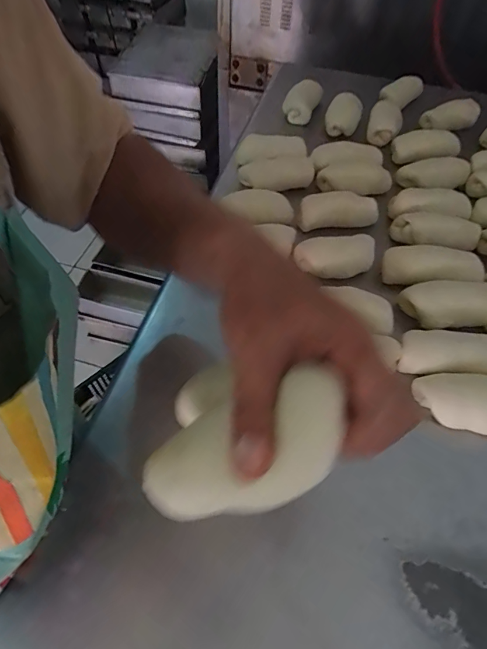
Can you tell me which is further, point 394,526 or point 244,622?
point 394,526

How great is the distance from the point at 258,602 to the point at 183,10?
2.729 metres

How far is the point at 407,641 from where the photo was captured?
32.3cm

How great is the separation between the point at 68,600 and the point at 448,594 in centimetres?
31.8

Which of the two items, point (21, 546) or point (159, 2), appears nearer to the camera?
point (21, 546)

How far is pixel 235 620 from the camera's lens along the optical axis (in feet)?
1.110

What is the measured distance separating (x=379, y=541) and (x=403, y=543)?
0.021 m

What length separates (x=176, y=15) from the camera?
221.2 cm

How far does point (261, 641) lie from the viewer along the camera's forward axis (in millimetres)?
330

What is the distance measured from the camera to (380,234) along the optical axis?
0.581 metres

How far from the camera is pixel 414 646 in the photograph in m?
0.322

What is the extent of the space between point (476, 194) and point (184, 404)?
611mm

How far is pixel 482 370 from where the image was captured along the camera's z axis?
442 mm

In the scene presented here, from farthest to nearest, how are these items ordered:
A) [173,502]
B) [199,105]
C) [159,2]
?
[159,2], [199,105], [173,502]

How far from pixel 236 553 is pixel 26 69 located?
0.392 meters

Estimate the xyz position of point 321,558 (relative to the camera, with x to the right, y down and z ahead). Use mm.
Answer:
(67, 202, 352)

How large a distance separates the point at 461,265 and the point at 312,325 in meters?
0.403

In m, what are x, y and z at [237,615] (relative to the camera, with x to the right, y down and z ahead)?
(-0.005, 0.242, 0.340)

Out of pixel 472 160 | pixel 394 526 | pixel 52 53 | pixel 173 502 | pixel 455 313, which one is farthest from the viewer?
pixel 472 160

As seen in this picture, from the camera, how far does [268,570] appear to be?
35.1 cm

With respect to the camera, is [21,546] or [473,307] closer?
[21,546]

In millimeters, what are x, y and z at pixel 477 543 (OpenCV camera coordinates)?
(212, 197, 369)

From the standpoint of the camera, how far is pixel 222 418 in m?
0.201
